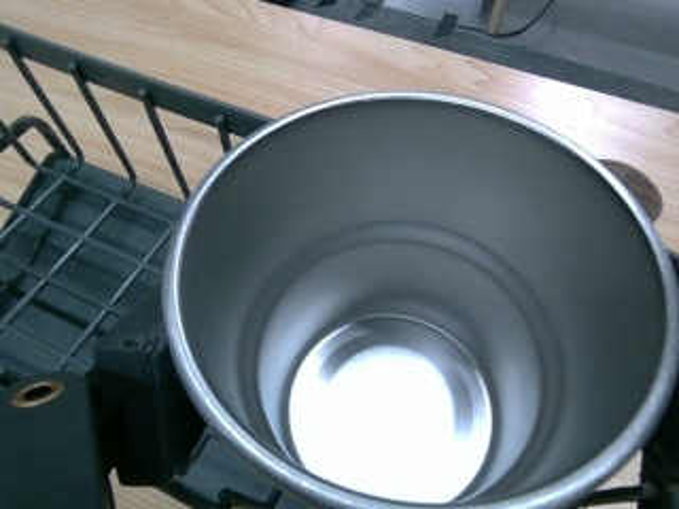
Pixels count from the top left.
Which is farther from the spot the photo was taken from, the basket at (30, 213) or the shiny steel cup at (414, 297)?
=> The basket.
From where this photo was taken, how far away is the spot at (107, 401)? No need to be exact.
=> Roughly 7 cm.
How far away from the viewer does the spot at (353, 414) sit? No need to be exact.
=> Roughly 12 cm.
